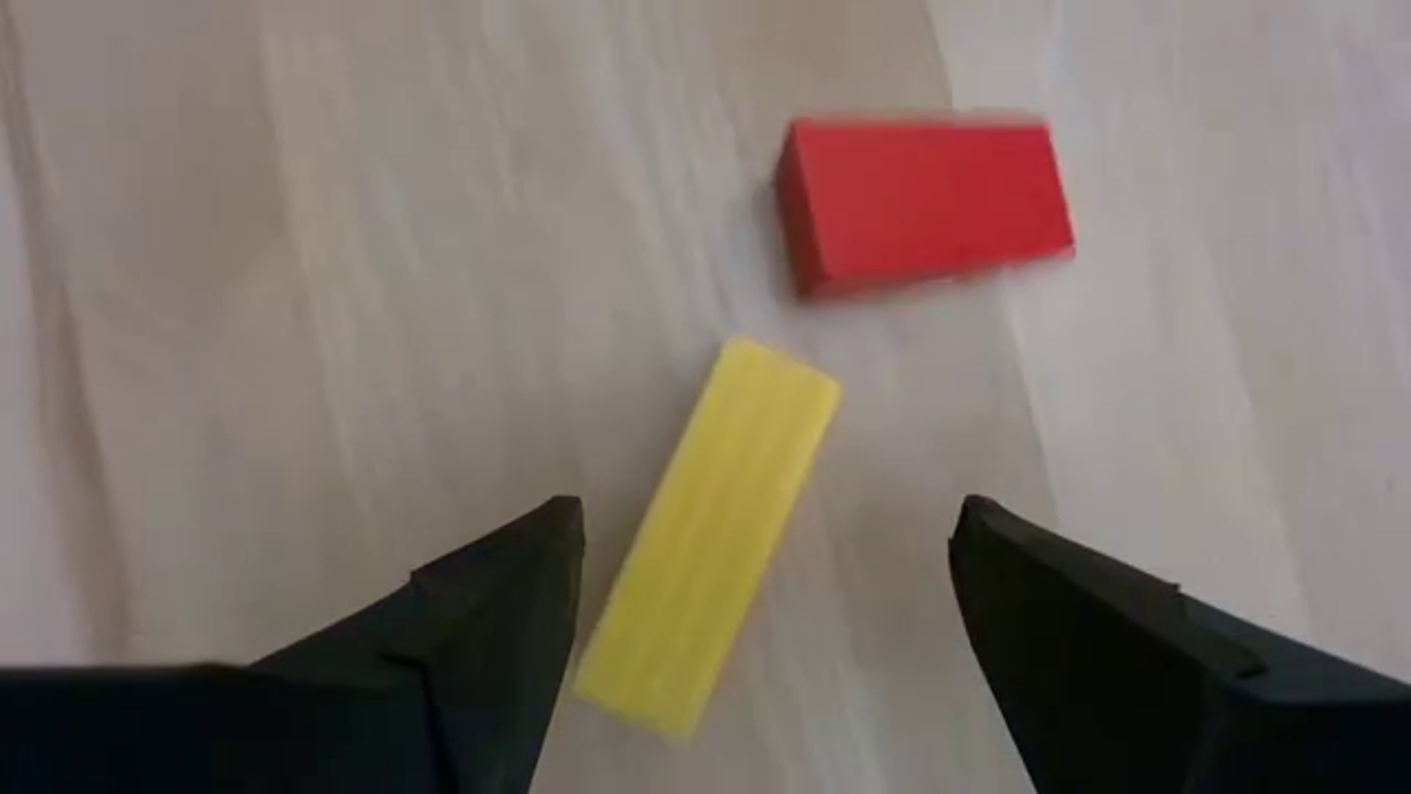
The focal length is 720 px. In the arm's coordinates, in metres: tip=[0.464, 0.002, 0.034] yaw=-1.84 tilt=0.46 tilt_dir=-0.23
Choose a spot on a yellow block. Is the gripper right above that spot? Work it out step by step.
Yellow block: at (711, 530)
Going straight down, the gripper lands at: (772, 512)
Offset right in the picture: about -0.012 m
Offset up in the picture: about -0.003 m
Picture right, in the arm's axes = (cos(yaw), sin(yaw)) = (cos(-1.84), sin(-1.84)) = (-0.266, -0.964)
Picture up, in the arm's axes = (-sin(yaw), cos(yaw)) = (0.964, -0.266)
Move = offset right * picture right + offset up * picture up = -0.012 * (-0.266, -0.964) + (-0.003) * (0.964, -0.266) = (0.000, 0.012) m
Goal = tip + move = (0.464, 0.002) + (0.000, 0.012) = (0.464, 0.014) m
Distance to move = sqrt(0.000^2 + 0.012^2) = 0.012 m
Lined up (within 0.02 m)? 0.012 < 0.02, so yes
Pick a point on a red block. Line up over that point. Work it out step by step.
Red block: at (927, 201)
Going straight down, the gripper lands at: (772, 512)
Offset right in the picture: about 0.029 m
Offset up in the picture: about 0.058 m
Picture right, in the arm's axes = (cos(yaw), sin(yaw)) = (cos(-1.84), sin(-1.84)) = (-0.266, -0.964)
Picture up, in the arm's axes = (-sin(yaw), cos(yaw)) = (0.964, -0.266)
Move = offset right * picture right + offset up * picture up = 0.029 * (-0.266, -0.964) + 0.058 * (0.964, -0.266) = (0.048, -0.043) m
Goal = tip + move = (0.464, 0.002) + (0.048, -0.043) = (0.512, -0.041) m
Distance to move = sqrt(0.048^2 + (-0.043)^2) = 0.064 m
Lined up already (within 0.02 m)? 0.064 >= 0.02, so no
